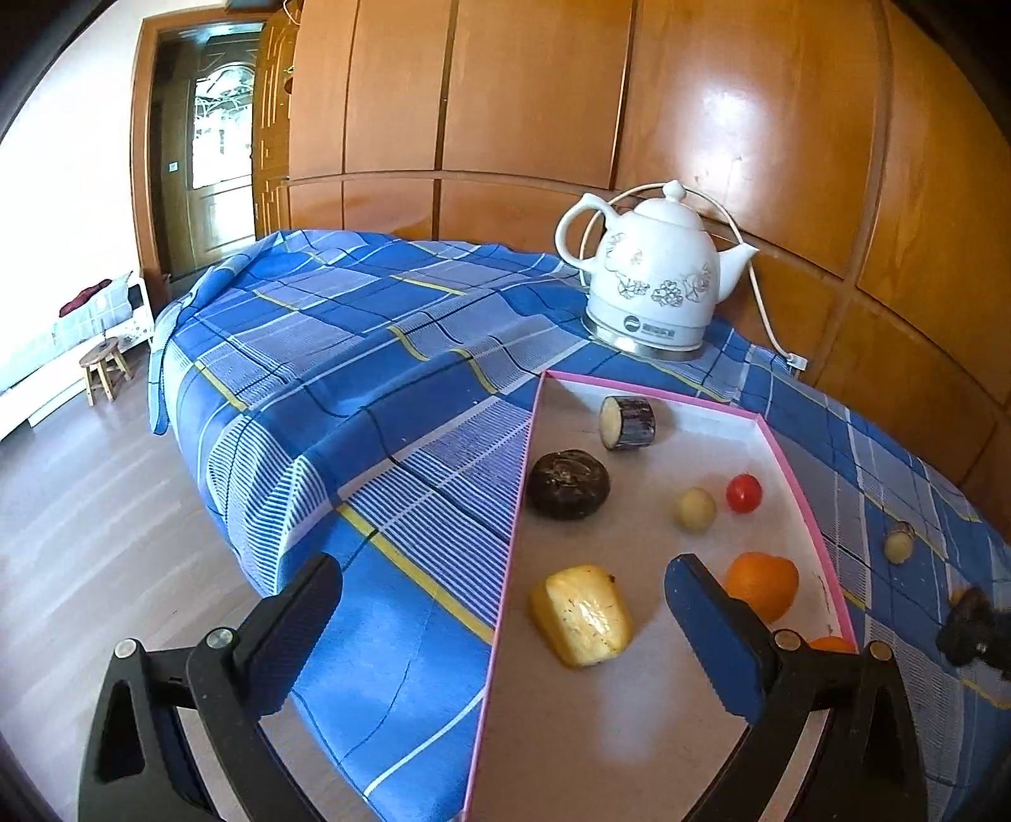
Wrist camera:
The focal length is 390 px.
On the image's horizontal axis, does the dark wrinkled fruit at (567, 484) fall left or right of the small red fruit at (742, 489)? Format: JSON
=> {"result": "left"}
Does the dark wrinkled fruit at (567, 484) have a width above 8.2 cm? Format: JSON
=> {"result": false}
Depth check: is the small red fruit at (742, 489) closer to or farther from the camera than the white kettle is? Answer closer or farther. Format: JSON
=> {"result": "closer"}
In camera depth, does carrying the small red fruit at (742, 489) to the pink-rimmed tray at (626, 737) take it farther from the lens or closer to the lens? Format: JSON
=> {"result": "closer"}
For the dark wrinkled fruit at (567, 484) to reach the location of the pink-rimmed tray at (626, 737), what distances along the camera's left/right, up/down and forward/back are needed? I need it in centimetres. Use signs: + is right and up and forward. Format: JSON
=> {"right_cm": 1.7, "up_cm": -9.9, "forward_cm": -8.2}
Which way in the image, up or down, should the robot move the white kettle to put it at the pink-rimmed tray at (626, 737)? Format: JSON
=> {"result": "down"}
